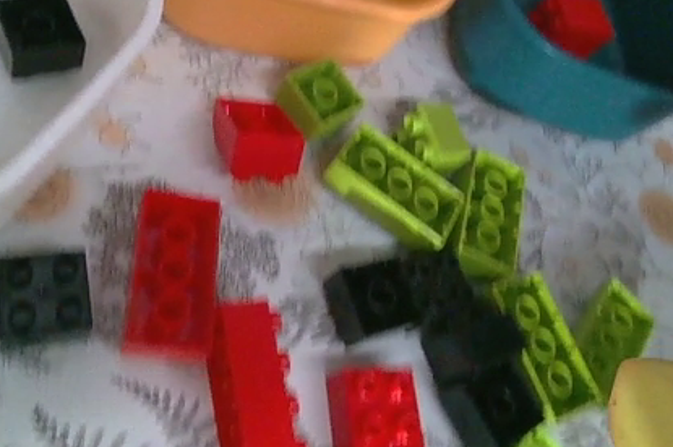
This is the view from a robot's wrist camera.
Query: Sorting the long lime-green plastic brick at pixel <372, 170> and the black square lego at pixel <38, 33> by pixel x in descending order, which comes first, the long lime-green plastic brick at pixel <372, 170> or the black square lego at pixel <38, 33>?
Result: The long lime-green plastic brick.
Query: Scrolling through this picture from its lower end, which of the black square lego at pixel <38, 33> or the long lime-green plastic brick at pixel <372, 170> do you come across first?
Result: The long lime-green plastic brick.
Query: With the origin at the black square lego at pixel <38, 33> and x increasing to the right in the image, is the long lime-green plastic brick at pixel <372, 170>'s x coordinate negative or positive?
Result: Positive.
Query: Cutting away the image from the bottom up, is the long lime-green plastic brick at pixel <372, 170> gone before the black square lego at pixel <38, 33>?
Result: Yes.
